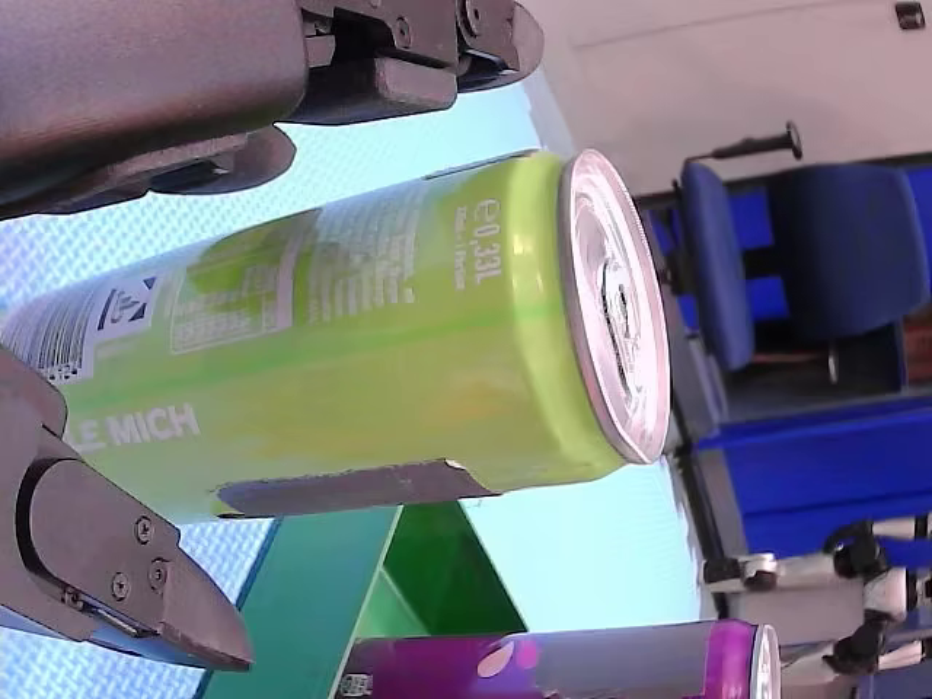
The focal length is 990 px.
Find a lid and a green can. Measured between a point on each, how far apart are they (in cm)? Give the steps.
Lid: at (609, 277), depth ≈ 15.5 cm
Green can: at (447, 335), depth ≈ 14.5 cm
Offset across the image ≈ 2.9 cm
Depth offset = 15.5 - 14.5 = 1.0 cm
Straight-line distance = √(offset across the image² + depth offset²) = √(2.9² + 1.0²) = 3.1 cm
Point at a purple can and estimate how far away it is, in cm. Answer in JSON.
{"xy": [704, 658], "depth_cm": 24.7}
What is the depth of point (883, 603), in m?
2.019
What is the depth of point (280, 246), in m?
0.165
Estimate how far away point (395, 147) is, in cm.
42.0
